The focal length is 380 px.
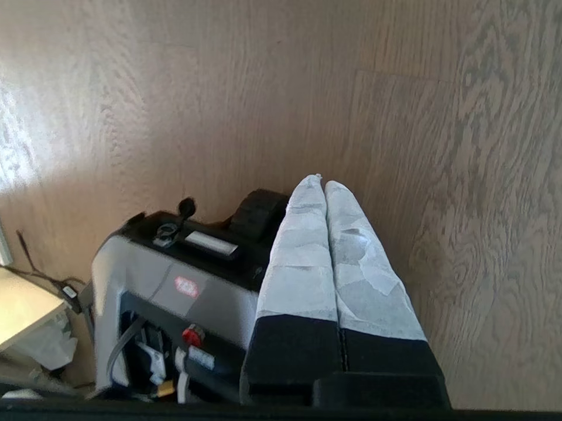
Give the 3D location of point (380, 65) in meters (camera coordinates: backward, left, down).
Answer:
(-0.478, -0.127, -0.185)

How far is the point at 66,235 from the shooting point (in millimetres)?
1063

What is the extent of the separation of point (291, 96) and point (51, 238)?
923 mm

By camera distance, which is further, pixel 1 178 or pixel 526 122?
pixel 1 178

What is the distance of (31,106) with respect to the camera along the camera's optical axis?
0.891 meters

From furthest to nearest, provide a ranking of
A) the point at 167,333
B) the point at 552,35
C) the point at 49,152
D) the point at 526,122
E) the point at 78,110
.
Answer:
the point at 49,152, the point at 78,110, the point at 167,333, the point at 526,122, the point at 552,35

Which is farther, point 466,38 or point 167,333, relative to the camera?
point 167,333

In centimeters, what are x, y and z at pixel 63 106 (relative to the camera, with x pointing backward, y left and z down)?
(-83.1, 47.3, -22.7)

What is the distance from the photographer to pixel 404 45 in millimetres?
455

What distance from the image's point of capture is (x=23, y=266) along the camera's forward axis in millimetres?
1288

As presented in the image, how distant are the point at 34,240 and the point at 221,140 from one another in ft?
2.829

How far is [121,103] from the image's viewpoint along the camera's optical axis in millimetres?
738

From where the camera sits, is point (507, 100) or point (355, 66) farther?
point (355, 66)

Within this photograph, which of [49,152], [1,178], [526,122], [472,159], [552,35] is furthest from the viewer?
[1,178]

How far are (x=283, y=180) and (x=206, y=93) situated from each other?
7.57 inches

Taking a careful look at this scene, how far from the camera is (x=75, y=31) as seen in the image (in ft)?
2.352

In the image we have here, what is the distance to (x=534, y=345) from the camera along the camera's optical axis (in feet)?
1.733

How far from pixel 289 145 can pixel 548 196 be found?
35.1 cm

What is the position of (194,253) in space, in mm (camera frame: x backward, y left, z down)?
(-443, 100, 50)

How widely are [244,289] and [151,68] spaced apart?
0.468 metres

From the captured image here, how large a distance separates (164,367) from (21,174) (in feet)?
2.510

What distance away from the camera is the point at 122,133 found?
772mm

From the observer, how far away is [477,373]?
594 mm
